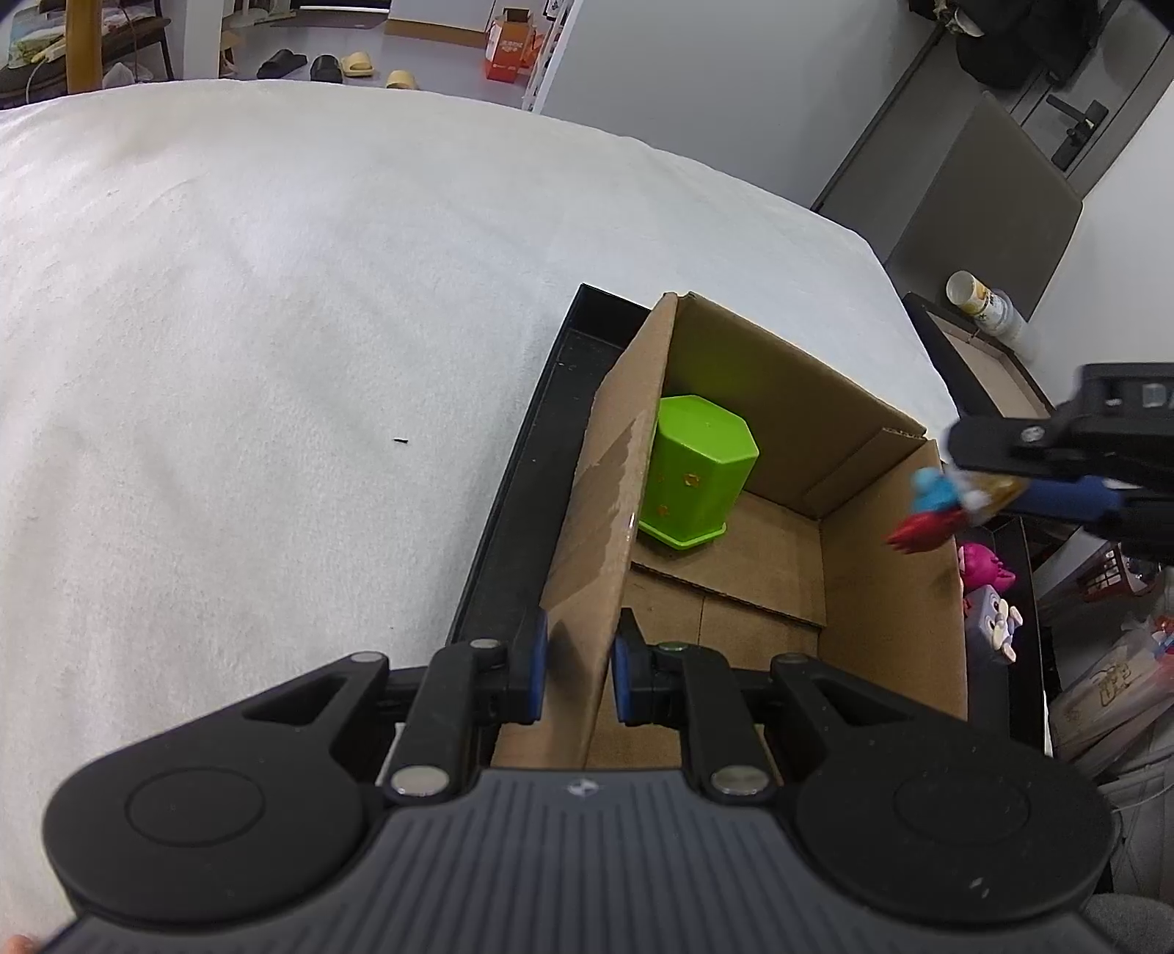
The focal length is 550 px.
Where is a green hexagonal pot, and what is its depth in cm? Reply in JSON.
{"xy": [693, 472], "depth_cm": 21.0}
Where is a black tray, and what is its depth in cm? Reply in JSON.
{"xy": [513, 514], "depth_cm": 23.4}
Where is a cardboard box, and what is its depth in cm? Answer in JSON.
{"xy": [764, 587], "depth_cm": 25.0}
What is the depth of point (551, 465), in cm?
25.3
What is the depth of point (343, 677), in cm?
8.2
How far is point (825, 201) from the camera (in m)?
1.370
